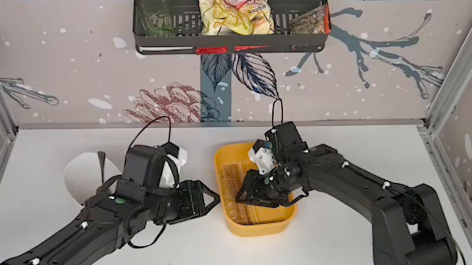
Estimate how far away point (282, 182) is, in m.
0.877
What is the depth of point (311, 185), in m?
0.771
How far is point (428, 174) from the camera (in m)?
1.121
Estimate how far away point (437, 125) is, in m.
1.243
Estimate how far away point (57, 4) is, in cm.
101.2
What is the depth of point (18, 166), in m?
1.171
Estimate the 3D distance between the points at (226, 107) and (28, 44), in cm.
53.6
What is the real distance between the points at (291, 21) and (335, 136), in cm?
39.9
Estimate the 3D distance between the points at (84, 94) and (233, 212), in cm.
52.7
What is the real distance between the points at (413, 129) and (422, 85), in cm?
12.1
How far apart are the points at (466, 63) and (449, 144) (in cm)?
23.9
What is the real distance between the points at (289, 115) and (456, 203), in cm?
47.4
